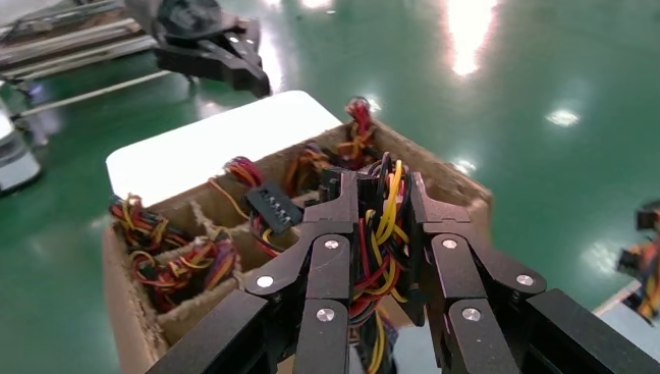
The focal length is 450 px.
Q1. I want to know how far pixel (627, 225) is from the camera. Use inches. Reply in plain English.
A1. Measured from the camera, pixel (627, 225) is 73.4 in away.

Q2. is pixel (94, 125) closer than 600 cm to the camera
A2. yes

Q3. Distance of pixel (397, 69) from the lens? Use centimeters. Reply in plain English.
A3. The camera is separated from pixel (397, 69) by 314.2 cm.

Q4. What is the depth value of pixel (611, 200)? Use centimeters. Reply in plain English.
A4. The camera is separated from pixel (611, 200) by 198.4 cm.

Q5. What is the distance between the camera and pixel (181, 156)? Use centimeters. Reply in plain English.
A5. Pixel (181, 156) lies at roughly 113.2 cm from the camera.

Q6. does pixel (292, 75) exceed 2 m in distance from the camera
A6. yes

